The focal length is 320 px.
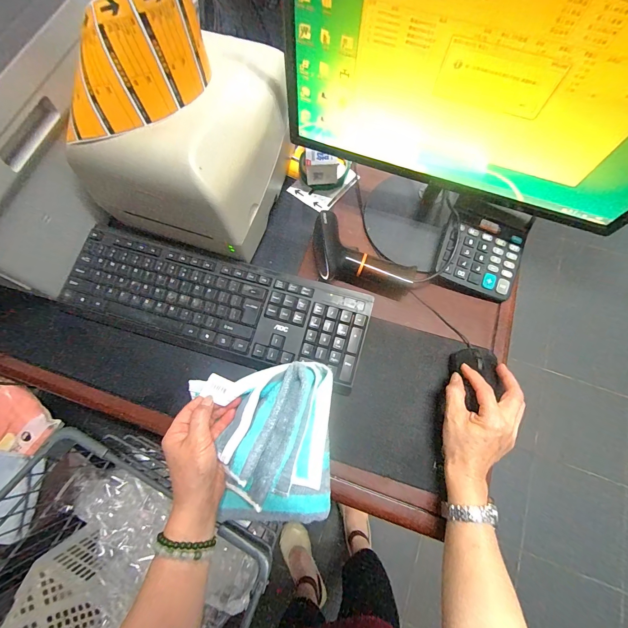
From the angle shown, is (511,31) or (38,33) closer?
(511,31)

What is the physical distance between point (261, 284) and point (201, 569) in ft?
1.053

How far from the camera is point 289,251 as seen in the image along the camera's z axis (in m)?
0.502

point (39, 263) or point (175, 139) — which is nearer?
point (175, 139)

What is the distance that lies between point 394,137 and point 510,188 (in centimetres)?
15.7

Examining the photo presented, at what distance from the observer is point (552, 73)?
28.6 centimetres

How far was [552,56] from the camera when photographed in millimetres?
275

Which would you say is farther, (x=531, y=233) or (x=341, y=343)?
(x=531, y=233)

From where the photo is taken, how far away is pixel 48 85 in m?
0.346

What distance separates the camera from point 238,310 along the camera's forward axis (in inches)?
17.51

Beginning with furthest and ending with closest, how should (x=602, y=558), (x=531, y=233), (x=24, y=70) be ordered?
(x=531, y=233) → (x=602, y=558) → (x=24, y=70)

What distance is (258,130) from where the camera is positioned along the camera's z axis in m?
0.391

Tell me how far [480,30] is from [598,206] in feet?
0.821

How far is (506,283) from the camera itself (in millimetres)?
462

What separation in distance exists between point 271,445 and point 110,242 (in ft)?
1.213

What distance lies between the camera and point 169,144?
33.9cm

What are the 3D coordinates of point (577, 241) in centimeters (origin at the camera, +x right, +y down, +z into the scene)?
(107.9, -29.8, 132.6)

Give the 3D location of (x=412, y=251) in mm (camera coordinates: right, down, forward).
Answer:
(150, -95, 495)

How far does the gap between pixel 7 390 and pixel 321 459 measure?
70.5 cm

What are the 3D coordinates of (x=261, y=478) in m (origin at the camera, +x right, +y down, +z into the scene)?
(-0.056, 0.176, 0.346)

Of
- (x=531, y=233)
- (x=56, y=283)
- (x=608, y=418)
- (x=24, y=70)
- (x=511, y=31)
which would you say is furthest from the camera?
(x=531, y=233)

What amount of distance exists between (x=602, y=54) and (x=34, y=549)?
0.924 meters

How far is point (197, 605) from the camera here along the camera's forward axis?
30.1cm
